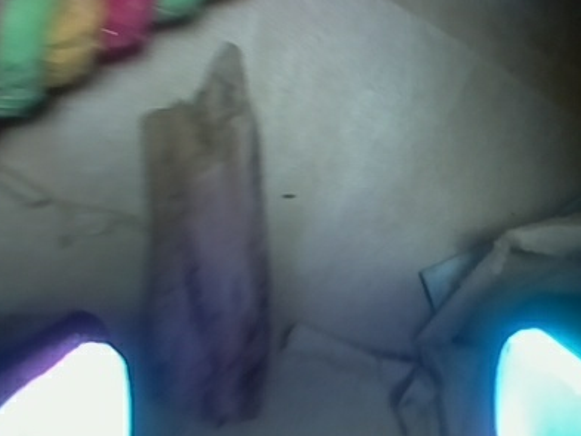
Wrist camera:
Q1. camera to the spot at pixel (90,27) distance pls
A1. 7.1 cm

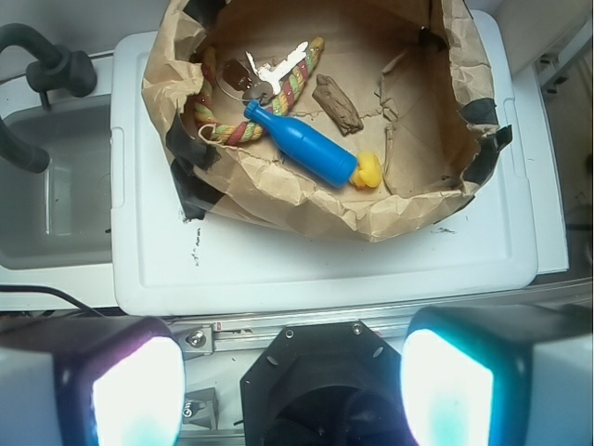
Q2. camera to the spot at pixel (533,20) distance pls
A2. 24.8 cm

